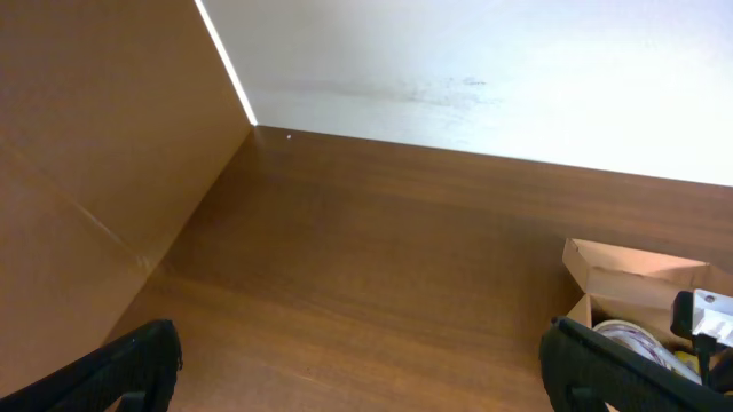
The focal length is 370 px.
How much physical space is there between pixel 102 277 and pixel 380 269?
458 millimetres

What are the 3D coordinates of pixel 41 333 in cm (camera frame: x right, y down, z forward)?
(-46.5, 18.1, 52.4)

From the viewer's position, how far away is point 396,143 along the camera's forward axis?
0.84 meters

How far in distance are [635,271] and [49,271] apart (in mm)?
875

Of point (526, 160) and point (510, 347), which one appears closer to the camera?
point (510, 347)

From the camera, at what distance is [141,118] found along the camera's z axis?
0.63 m

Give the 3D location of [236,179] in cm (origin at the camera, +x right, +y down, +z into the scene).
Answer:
(-29.3, -6.2, 82.8)

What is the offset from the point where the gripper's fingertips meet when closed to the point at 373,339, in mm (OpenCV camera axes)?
(10, 173, 483)

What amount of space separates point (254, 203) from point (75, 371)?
737 millimetres

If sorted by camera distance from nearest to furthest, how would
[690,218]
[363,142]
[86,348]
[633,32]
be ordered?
[633,32], [86,348], [690,218], [363,142]

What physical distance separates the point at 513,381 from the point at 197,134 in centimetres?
72.5

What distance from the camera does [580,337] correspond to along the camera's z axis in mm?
80

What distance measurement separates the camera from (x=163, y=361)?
0.09m

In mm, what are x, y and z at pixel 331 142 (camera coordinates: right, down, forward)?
(-85, -150, 870)

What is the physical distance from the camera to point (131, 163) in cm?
62.4

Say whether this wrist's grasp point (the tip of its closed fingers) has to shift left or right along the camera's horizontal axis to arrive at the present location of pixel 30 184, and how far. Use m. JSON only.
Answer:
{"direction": "left", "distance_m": 0.443}

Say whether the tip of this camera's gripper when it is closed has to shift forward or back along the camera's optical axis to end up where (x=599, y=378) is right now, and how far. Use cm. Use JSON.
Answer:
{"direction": "back", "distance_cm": 2.2}

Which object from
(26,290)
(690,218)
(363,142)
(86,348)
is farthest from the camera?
(363,142)

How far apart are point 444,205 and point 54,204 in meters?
0.62

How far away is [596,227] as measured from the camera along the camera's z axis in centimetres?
65.7

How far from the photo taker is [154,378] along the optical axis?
84 millimetres

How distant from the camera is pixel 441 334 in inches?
22.49

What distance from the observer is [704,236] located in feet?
2.05

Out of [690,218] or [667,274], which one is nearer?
[667,274]

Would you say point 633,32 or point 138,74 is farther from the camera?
point 138,74

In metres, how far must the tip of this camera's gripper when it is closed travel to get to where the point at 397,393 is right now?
0.49

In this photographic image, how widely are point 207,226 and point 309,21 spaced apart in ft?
1.46
